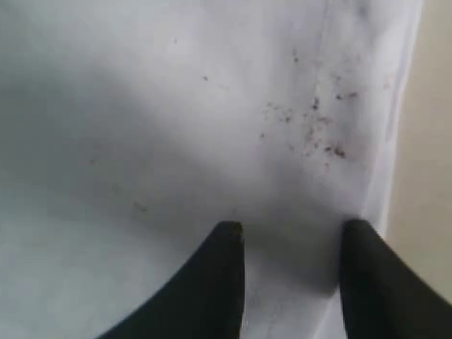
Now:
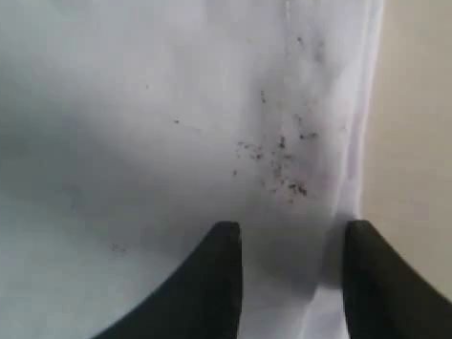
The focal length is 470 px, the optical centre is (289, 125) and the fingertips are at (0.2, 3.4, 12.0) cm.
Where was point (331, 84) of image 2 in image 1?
[376, 39]
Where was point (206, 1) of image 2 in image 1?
out of view
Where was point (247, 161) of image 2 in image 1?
[275, 124]
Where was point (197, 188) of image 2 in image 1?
[221, 151]
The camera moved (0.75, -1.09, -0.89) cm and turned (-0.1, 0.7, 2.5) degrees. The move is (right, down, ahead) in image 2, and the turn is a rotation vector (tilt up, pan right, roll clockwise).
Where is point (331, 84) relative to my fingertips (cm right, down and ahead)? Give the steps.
In image 1: (376, 39)
Lens distortion: small
Corrected for the turn = (376, 39) rotated by (0.1, -0.7, -2.5) degrees = (366, 35)
Shift in y = 35 - 84 = -49 px
Pixels from centre = 35 - 125 = -90 px
Depth = (focal length * move down - pixels from centre * move ahead) / shift = (470 * (-1.09) - (-90) * (-0.89)) / (-49) = (-512.3 - 80.1) / (-49) = -592.4 / (-49) = 12.1 cm
Right of the camera = (x - centre x) * depth / focal length = (331 - 289) * 12.1 / 470 = 1.1 cm
Down from the camera = (y - centre y) * depth / focal length = (84 - 125) * 12.1 / 470 = -1.1 cm
From the fingertips = (right, down, depth) - fingertips = (1.1, -1.1, 12.1) - (0.2, 3.4, 12.0) = (0.9, -4.5, 0.1) cm
If I closed now, would that point be between the fingertips? no
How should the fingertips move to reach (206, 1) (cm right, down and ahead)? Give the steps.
In image 1: out of view, so can't triangulate
Depth by eye ≈ 13.1 cm
Right of the camera = (x - centre x) * depth / focal length = (206 - 289) * 13.1 / 470 = -2.3 cm
Down from the camera = (y - centre y) * depth / focal length = (1 - 125) * 13.1 / 470 = -3.5 cm
From the fingertips = (right, down, depth) - fingertips = (-2.3, -3.5, 13.1) - (0.2, 3.4, 12.0) = (-2.5, -6.9, 1.1) cm
If I closed now, would that point be between the fingertips? no
